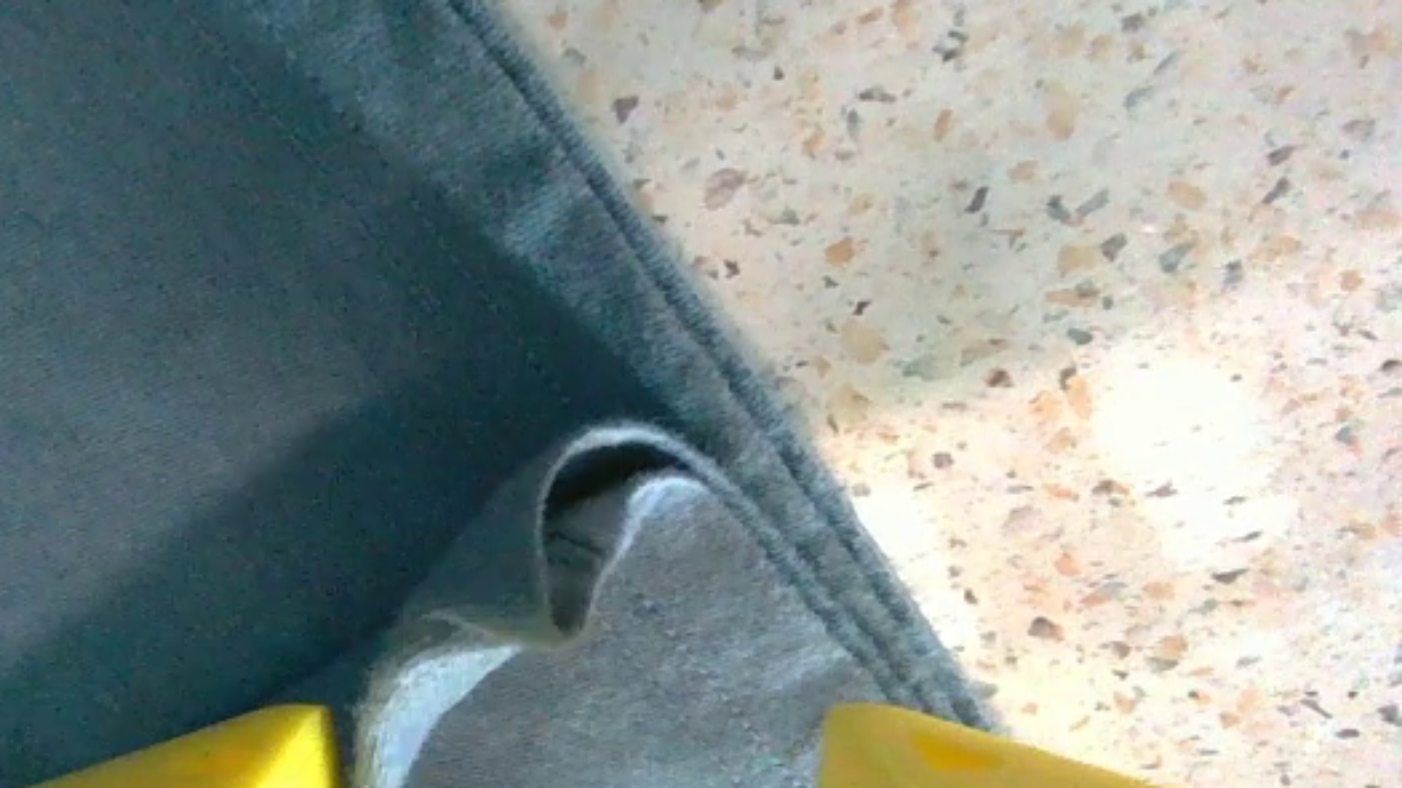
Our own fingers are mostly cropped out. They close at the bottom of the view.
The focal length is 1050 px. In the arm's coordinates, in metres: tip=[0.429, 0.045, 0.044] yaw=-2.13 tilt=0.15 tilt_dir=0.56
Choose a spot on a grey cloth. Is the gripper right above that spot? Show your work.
Grey cloth: pixel (198, 345)
Where the gripper would land: (601, 620)
Offset right in the image ≈ -0.046 m
Offset up in the image ≈ 0.026 m
Image right, in the arm's axes = (cos(yaw), sin(yaw)) = (cos(-2.13), sin(-2.13)) = (-0.531, -0.848)
Image up, in the arm's axes = (-sin(yaw), cos(yaw)) = (0.848, -0.531)
Move = offset right · image right + offset up · image up = -0.046 · (-0.531, -0.848) + 0.026 · (0.848, -0.531) = (0.046, 0.025) m
New position = tip + move = (0.429, 0.045) + (0.046, 0.025) = (0.475, 0.070) m
Length of the move = √(0.046² + 0.025²) = 0.052 m
Lined up (within 0.02 m)? 0.052 ≥ 0.02, so no
